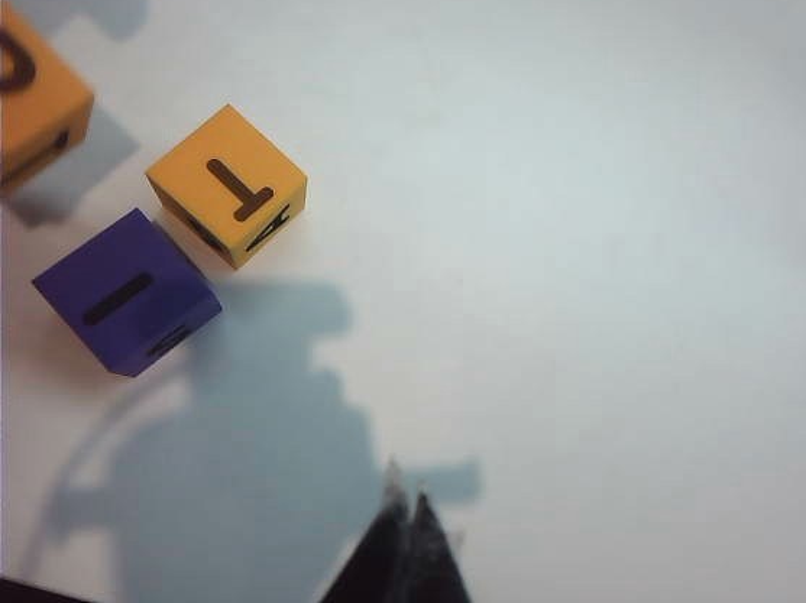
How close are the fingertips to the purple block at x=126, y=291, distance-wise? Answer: roughly 232 millimeters
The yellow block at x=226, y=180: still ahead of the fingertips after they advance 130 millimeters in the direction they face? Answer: yep
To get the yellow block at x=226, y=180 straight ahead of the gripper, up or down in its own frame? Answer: down
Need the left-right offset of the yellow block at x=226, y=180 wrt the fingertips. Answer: left 108 millimeters
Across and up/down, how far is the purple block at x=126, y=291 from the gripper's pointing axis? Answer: left 141 millimeters / down 79 millimeters
